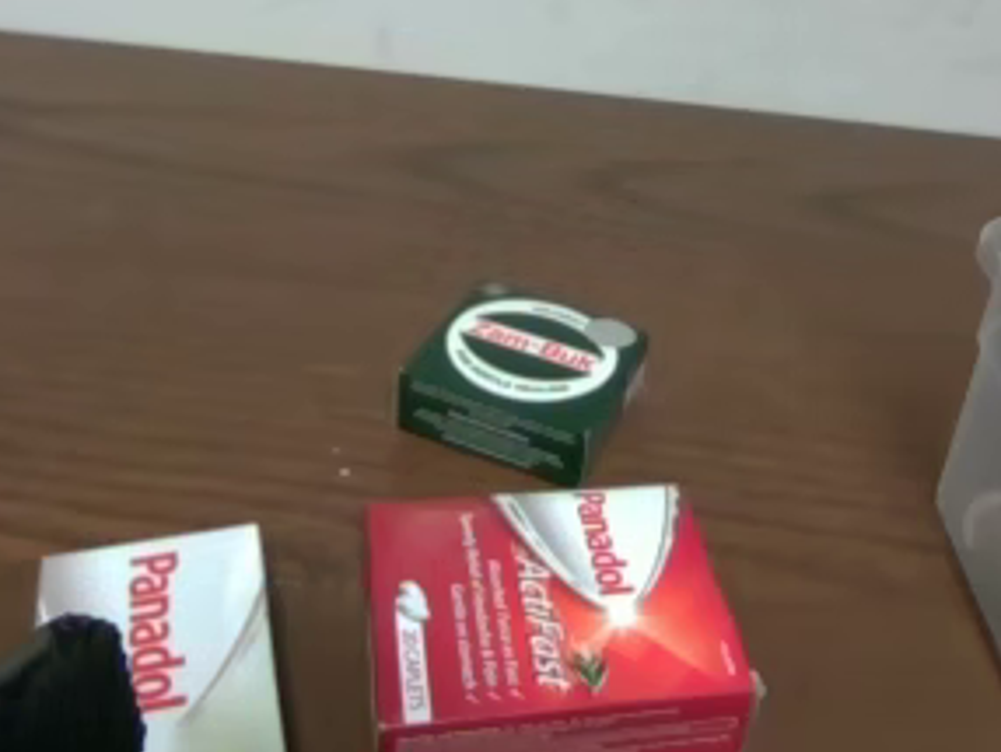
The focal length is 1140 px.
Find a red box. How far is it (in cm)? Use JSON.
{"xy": [561, 673], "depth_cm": 26.1}
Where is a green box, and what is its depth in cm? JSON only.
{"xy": [516, 386], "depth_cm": 35.6}
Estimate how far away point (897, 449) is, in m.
0.40
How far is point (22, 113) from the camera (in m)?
0.51
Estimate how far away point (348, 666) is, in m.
0.29
